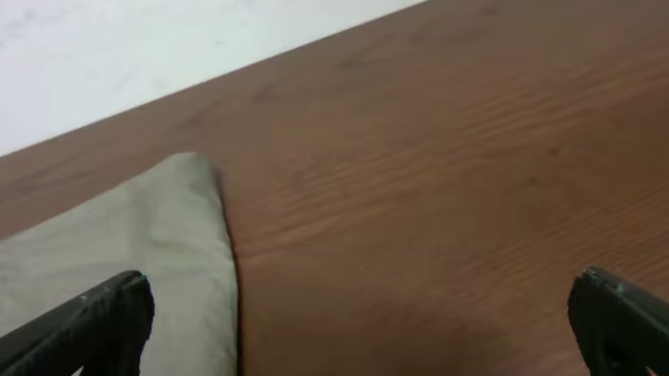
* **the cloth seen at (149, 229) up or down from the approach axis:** down
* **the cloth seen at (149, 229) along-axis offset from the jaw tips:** 199 millimeters
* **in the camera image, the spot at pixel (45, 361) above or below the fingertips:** below
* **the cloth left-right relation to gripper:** left
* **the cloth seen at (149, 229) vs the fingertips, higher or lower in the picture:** higher
